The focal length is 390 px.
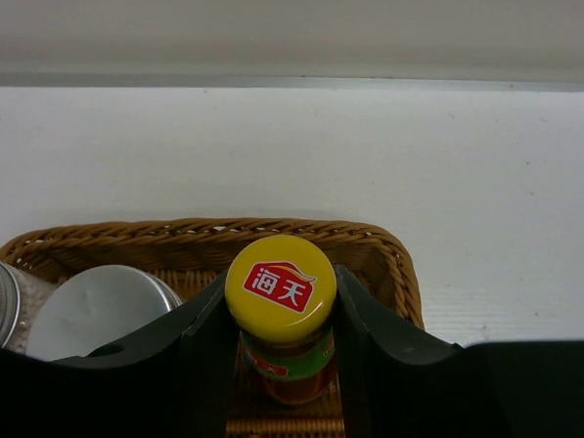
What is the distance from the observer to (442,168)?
0.35 meters

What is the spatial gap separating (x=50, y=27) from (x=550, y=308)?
52.8 cm

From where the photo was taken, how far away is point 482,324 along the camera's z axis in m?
0.29

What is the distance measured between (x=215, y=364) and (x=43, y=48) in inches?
18.12

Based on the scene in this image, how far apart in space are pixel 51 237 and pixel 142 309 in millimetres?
165

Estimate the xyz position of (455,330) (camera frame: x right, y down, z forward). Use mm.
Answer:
(127, 87, 293)

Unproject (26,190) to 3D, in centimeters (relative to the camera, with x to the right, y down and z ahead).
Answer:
(-24.5, -2.7, 35.7)

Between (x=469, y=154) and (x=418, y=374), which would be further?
(x=469, y=154)

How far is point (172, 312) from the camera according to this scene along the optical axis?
99 millimetres

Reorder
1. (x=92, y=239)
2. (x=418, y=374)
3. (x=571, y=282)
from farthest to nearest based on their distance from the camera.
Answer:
(x=571, y=282) → (x=92, y=239) → (x=418, y=374)

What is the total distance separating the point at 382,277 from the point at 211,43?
0.29m

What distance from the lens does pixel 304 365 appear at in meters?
0.12

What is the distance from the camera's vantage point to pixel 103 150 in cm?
37.3

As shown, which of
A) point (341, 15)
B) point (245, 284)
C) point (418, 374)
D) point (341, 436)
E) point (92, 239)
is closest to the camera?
point (418, 374)

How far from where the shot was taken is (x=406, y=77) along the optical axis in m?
0.41

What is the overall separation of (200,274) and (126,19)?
261 mm

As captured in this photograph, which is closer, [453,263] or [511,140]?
[453,263]

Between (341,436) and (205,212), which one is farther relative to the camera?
(205,212)

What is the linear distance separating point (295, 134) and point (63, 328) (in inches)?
10.75

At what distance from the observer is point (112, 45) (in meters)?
0.41

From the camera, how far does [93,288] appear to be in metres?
0.15

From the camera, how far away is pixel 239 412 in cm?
22.6

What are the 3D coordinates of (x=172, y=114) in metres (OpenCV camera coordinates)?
(-0.119, -0.104, 0.388)
